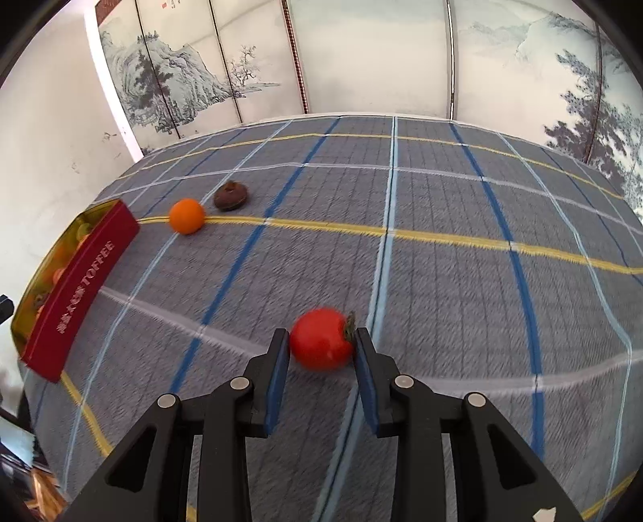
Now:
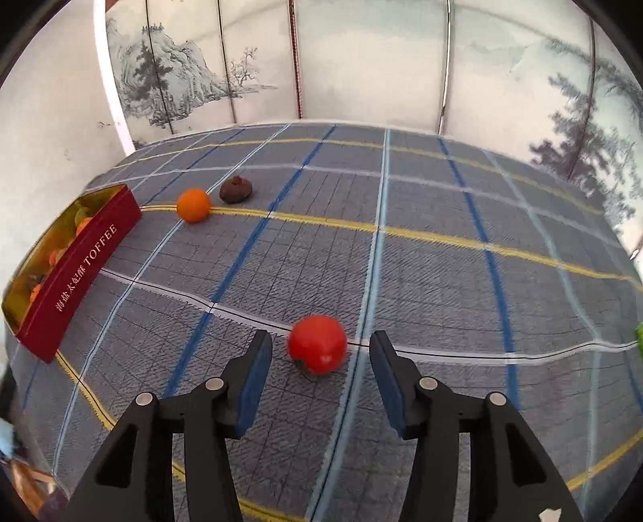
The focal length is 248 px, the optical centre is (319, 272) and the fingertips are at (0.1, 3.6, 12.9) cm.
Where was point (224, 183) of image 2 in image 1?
[219, 190]
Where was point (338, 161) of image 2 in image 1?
[342, 156]
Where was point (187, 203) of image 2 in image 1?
[178, 214]
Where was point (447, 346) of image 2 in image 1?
[466, 374]
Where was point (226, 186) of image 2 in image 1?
[220, 193]
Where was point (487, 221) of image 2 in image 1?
[508, 214]
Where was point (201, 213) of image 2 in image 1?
[194, 223]
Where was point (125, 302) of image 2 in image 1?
[121, 324]
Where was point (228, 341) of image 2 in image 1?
[216, 370]
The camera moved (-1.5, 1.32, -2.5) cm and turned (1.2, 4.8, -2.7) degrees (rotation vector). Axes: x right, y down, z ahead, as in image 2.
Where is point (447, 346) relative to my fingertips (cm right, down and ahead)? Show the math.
Match in image 1: (466, 374)
Lens distortion: too large to triangulate
Depth by eye ≈ 13.6 cm
Right of the camera ≈ 8.0 cm
Down from the camera ≈ 4.6 cm
From the fingertips = (right, down, depth) − fingertips = (8.0, 4.6, 13.6) − (0.1, 3.6, 12.9) = (7.9, 1.0, 0.7) cm
Would the fingertips close on that exact spot? no
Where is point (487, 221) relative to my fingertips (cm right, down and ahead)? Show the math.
Match in image 1: (508, 214)
Lens distortion: noticeable, but triangulation still works here
Corrected for the turn = (508, 214) rotated by (-1.2, -4.8, 2.7) degrees = (479, 231)
Disparity in y = 231 − 221 = 10 px
Pixels from centre = 231 − 272 = -41 px
Depth = (focal length × move down − pixels from centre × move ahead) ÷ disparity = (248 × 1.32 − (-41) × (-2.5)) ÷ 10 = (327.36 − 102.5) ÷ 10 = 224.86 ÷ 10 = 22.5 cm
Right of the camera ≈ 18.7 cm
Down from the camera ≈ -5.8 cm
From the fingertips = (right, down, depth) − fingertips = (18.7, -5.8, 22.5) − (0.1, 3.6, 12.9) = (18.6, -9.4, 9.6) cm
Would the fingertips close on that exact spot? no
